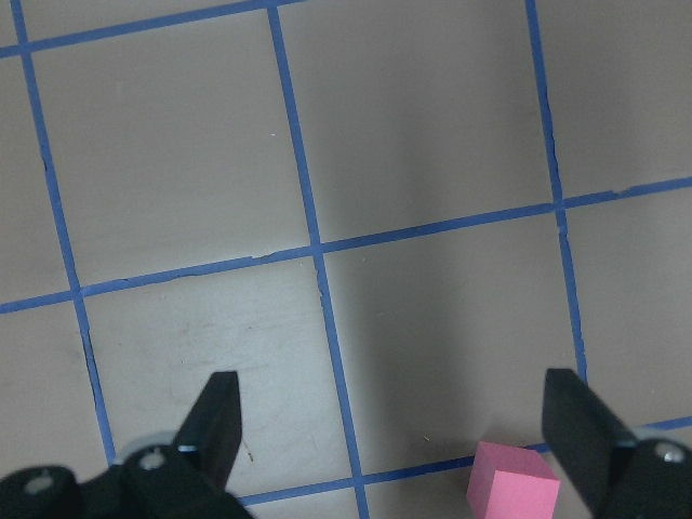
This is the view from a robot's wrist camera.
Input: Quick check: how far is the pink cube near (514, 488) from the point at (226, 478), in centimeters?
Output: 39.3 cm
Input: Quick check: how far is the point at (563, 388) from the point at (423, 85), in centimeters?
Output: 40.2 cm
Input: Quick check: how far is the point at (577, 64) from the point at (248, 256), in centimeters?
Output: 36.5 cm
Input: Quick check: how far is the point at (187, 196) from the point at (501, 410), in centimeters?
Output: 37.3 cm
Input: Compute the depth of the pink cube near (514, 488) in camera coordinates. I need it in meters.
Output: 0.448 m
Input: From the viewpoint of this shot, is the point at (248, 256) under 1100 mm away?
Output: yes
